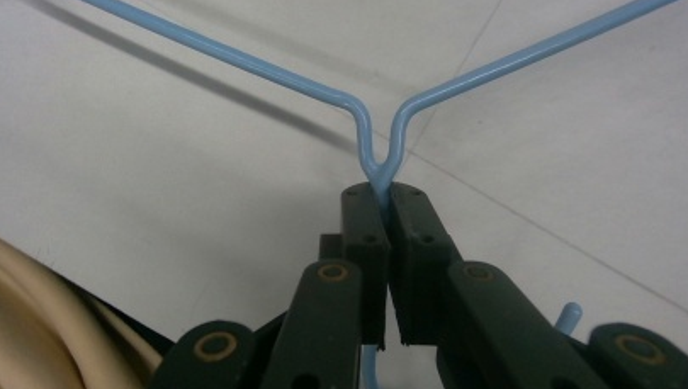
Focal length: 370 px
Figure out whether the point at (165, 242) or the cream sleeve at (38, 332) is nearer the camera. The point at (165, 242) sits closer.
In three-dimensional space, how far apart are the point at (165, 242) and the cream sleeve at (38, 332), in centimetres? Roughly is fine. About 12 cm apart.
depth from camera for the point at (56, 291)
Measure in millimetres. Around 197 mm.
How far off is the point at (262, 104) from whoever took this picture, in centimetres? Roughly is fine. 13 cm, roughly.
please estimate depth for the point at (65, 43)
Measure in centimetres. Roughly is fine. It's about 14 cm away.
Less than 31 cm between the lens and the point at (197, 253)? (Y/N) Y
